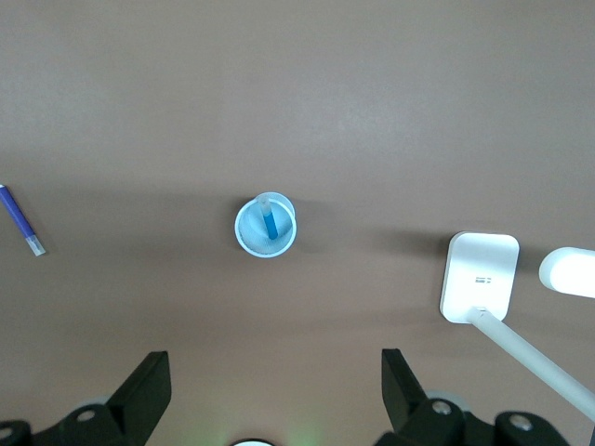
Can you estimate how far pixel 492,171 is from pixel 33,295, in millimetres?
836 millimetres.
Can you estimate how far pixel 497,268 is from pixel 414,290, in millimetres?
145 millimetres.
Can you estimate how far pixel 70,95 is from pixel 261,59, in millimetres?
315 millimetres.
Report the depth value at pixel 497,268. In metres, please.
0.615 metres.
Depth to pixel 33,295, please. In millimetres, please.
646 millimetres.
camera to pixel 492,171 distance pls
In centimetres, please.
60.1 centimetres.
